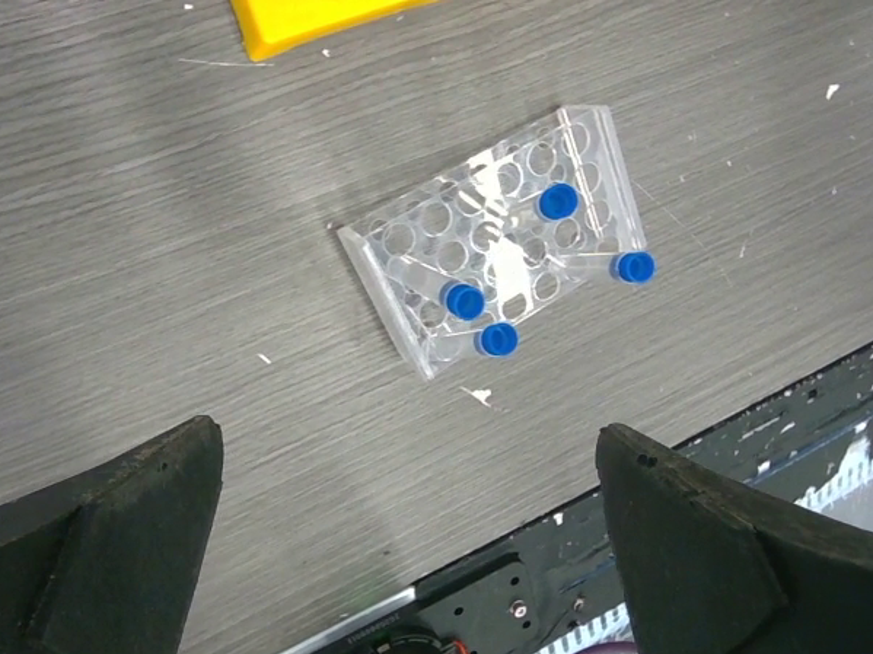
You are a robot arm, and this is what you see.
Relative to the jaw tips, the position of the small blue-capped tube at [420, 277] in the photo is higher.
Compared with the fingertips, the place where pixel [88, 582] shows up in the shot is lower.
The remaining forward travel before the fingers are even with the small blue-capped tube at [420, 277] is 5.3 inches.
